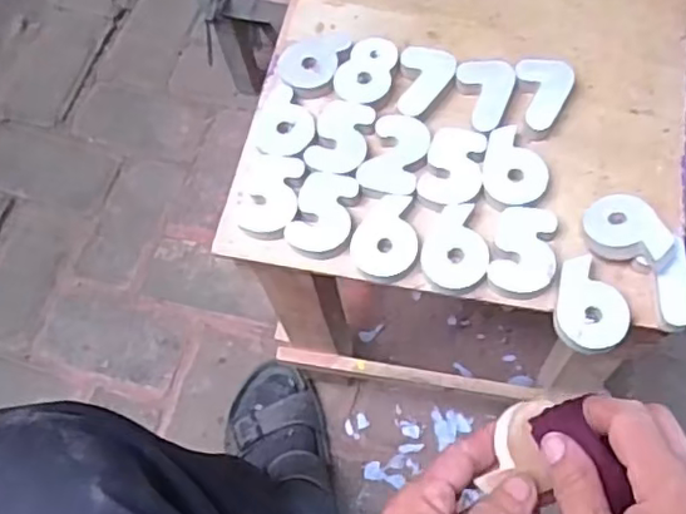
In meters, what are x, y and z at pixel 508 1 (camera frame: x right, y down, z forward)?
(0.140, -0.216, 0.591)

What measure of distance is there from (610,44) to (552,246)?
7.62 inches

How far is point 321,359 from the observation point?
27.74 inches

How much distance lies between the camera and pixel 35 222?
3.242 feet

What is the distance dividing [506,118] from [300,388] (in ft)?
1.37

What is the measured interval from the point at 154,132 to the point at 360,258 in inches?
25.18

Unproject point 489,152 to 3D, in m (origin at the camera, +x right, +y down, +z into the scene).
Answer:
(0.107, -0.077, 0.511)

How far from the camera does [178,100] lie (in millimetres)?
1050

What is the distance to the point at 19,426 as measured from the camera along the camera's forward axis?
32.5 cm

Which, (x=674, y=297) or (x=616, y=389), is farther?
(x=616, y=389)

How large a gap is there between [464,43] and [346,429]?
0.45m

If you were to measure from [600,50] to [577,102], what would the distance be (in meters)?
0.06

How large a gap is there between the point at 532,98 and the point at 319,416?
44.0 centimetres

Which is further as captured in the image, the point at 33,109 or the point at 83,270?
the point at 33,109

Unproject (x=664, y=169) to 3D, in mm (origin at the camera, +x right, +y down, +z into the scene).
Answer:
(236, -64, 506)

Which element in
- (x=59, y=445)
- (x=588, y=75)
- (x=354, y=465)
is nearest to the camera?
(x=59, y=445)

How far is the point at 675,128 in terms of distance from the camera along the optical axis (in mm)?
519

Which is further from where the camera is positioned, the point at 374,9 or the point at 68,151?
the point at 68,151

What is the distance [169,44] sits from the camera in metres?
1.10

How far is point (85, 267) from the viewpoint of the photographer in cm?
95.5

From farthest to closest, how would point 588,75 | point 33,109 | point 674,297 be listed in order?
point 33,109 → point 588,75 → point 674,297

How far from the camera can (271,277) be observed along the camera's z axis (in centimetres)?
54.3

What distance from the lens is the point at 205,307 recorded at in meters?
0.90
